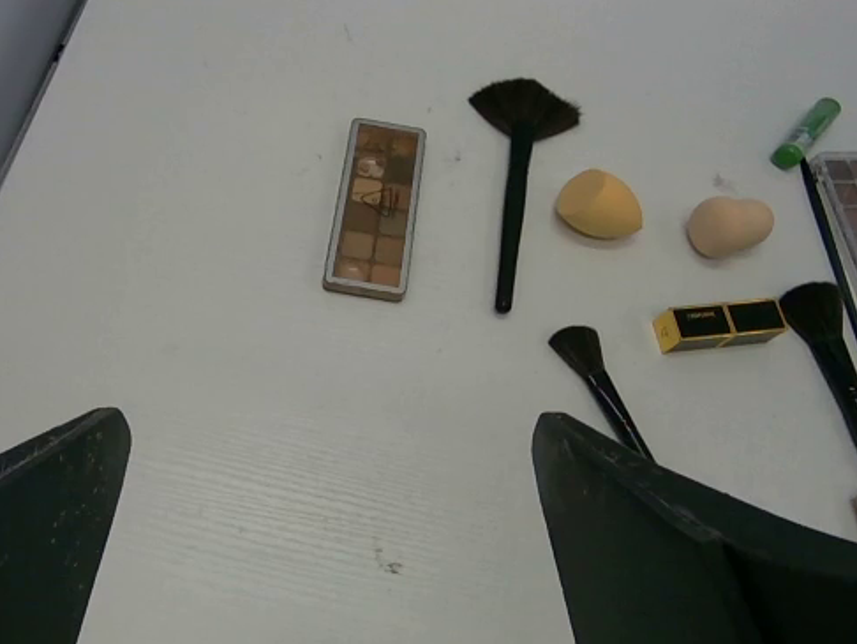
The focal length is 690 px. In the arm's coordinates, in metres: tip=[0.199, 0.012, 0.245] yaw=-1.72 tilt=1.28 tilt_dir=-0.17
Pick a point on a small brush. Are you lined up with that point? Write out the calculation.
Small brush: pixel (529, 113)
Going straight down, the gripper lands at: (306, 549)
Offset right in the picture ≈ 0.146 m
Offset up in the picture ≈ 0.297 m
Picture right, in the arm's axes = (cos(yaw), sin(yaw)) = (cos(-1.72), sin(-1.72)) = (-0.149, -0.989)
Picture up, in the arm's axes = (-sin(yaw), cos(yaw)) = (0.989, -0.149)
Move = offset right × picture right + offset up × picture up = 0.146 × (-0.149, -0.989) + 0.297 × (0.989, -0.149) = (0.272, -0.189) m
Target = tip + move = (0.199, 0.012) + (0.272, -0.189) = (0.471, -0.177) m
Length of the move = √(0.272² + (-0.189)²) = 0.331 m
Lined up (within 0.02 m)? 0.331 ≥ 0.02, so no
